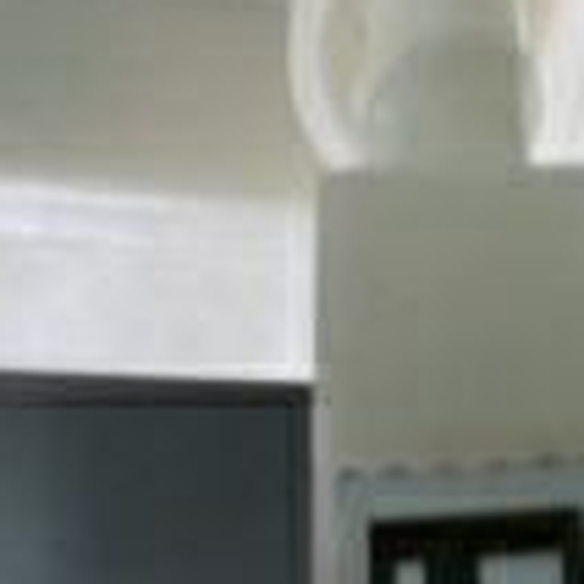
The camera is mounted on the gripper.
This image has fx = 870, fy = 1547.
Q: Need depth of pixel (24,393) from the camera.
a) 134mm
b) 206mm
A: b
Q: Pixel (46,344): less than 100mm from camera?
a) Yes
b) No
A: b
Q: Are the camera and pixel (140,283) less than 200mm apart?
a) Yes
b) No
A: a
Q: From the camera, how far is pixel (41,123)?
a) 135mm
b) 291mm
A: a
